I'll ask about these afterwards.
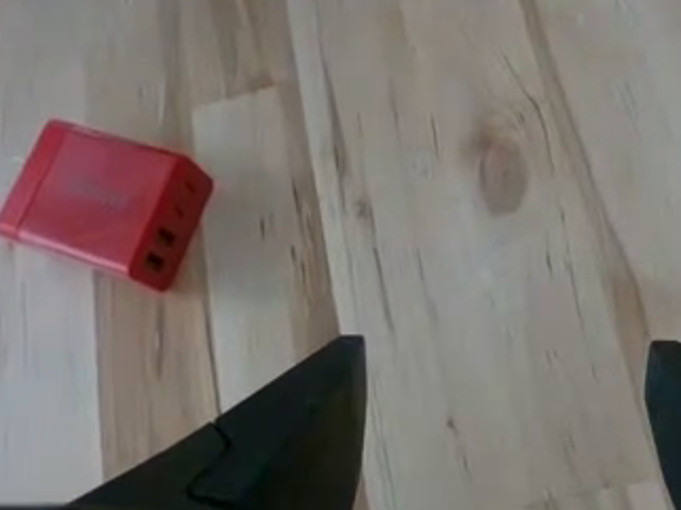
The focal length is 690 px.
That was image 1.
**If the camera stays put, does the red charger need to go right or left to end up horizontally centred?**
Right

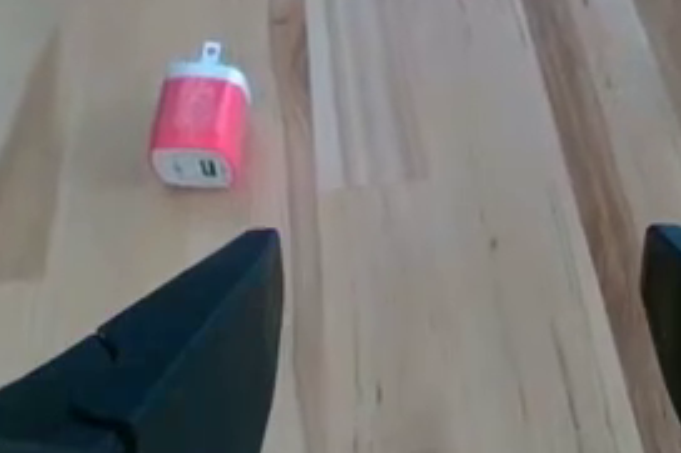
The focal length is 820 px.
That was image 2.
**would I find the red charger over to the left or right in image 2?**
Left

